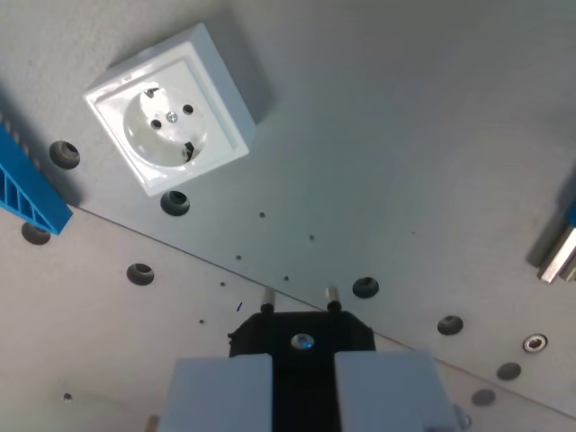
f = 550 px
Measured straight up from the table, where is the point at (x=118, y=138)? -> 4.9cm
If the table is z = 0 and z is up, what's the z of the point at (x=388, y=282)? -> 0.0cm
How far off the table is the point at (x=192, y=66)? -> 4.8cm
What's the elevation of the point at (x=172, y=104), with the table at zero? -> 3.4cm
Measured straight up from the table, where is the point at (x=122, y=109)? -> 5.0cm
